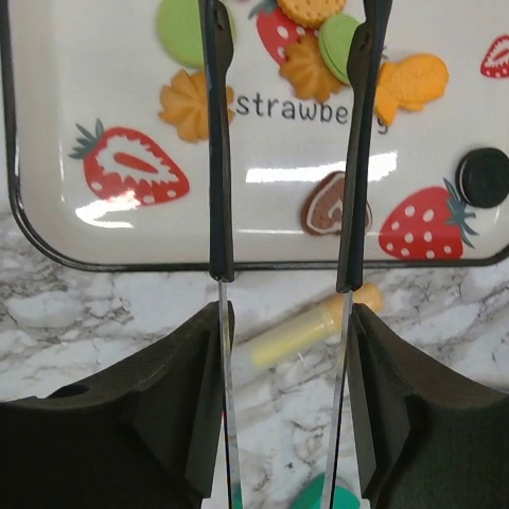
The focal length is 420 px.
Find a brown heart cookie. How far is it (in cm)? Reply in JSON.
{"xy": [322, 207], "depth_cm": 27.7}
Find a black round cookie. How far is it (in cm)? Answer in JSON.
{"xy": [486, 169], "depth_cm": 30.9}
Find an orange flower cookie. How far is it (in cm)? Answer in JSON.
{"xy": [183, 100], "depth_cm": 24.5}
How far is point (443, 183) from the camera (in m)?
0.314
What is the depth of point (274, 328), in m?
0.287
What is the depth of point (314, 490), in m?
0.313
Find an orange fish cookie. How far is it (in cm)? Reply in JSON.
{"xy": [413, 82], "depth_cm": 27.6}
